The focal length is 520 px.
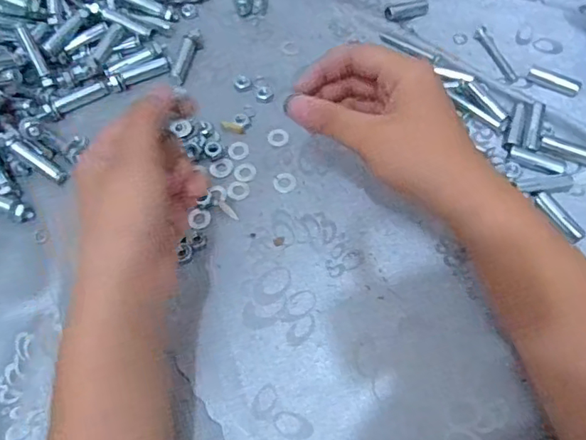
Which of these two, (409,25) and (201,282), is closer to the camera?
(201,282)

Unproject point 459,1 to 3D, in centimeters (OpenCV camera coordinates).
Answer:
(14.4, -18.9, 45.4)

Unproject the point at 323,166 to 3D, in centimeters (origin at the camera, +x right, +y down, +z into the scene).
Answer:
(2.3, -3.9, 38.4)

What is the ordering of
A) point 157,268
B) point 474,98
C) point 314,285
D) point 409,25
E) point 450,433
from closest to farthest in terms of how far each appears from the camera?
point 157,268
point 450,433
point 314,285
point 474,98
point 409,25

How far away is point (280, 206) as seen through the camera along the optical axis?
0.370 meters

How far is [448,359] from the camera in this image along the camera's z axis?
313mm

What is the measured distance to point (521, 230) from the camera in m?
0.273

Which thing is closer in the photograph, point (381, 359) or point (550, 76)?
point (381, 359)

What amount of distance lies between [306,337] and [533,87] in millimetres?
268

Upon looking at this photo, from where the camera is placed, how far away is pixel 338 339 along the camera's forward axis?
32.4cm

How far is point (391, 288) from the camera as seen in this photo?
336 mm

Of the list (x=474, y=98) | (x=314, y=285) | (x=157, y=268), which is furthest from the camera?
(x=474, y=98)

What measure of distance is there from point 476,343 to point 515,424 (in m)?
0.048

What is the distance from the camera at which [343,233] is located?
1.167 feet

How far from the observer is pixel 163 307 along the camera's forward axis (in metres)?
0.270

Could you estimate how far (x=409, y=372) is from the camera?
31.1cm

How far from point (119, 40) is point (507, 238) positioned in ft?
1.148

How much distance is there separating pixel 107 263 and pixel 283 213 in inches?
5.77

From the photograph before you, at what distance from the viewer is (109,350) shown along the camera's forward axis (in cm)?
24.5

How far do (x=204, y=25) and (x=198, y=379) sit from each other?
0.304 m

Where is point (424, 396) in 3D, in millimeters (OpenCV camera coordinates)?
(76, 102, 304)

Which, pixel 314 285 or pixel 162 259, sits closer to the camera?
pixel 162 259

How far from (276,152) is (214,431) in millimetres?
201
